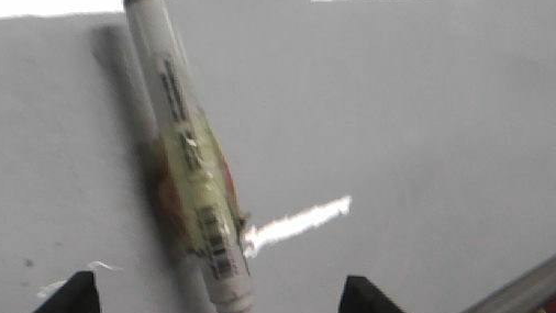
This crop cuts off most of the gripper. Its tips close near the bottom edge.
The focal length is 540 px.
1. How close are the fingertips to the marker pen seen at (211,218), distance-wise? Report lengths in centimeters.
5.7 cm
